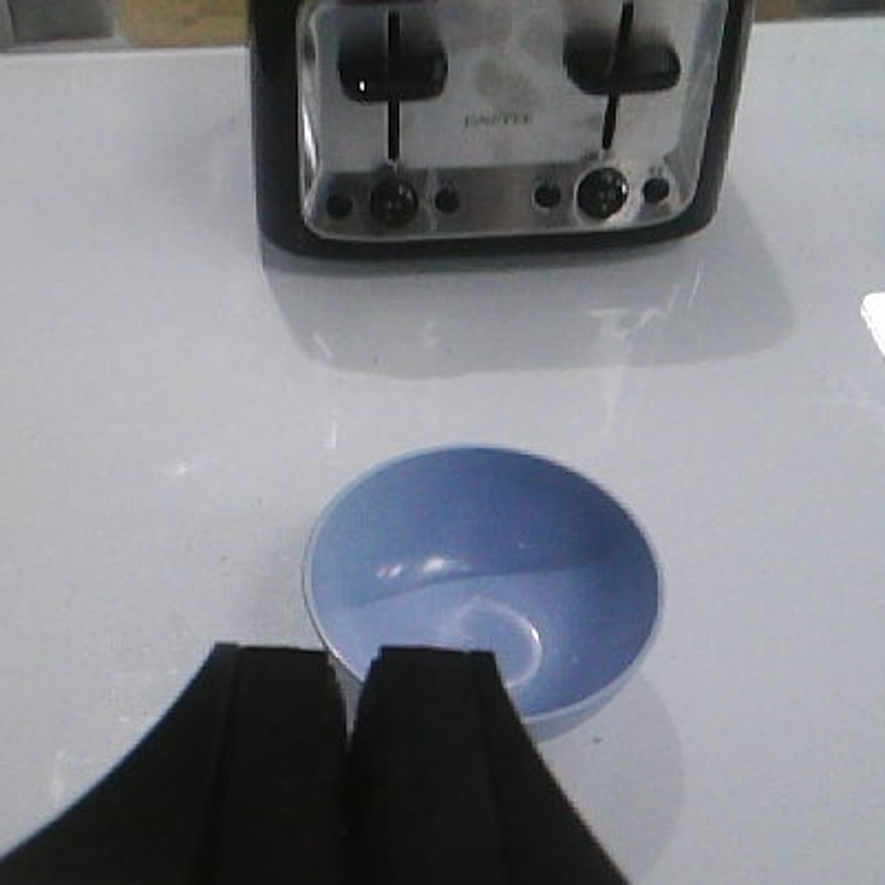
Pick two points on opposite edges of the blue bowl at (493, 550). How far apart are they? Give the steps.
Physical span ~ 13.3 cm
Opposite edges: (315, 530), (655, 625)
Span in the image = sqrt((655 - 315)**2 + (625 - 530)**2) = 353 px
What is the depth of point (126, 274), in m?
0.63
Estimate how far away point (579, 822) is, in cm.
8.8
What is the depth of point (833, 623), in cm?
45.0
